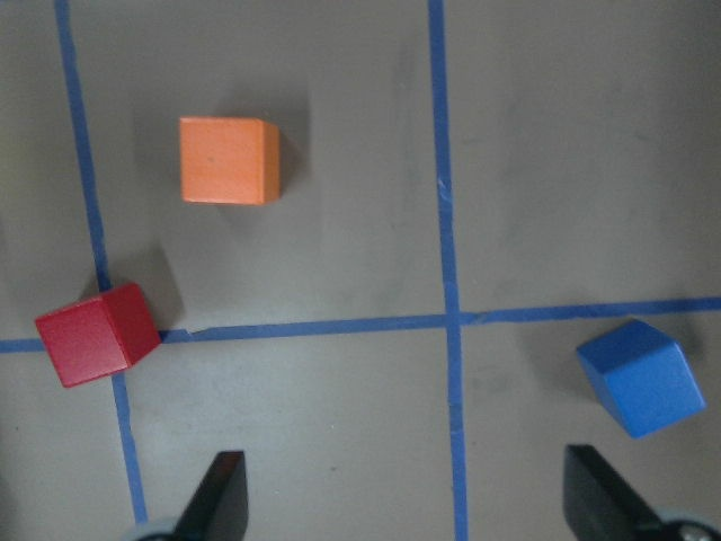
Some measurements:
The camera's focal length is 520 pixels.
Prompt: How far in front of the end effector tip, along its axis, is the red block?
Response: 169 millimeters.

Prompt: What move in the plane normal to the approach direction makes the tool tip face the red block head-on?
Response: Left: 181 millimeters, then up: 1 millimeter.

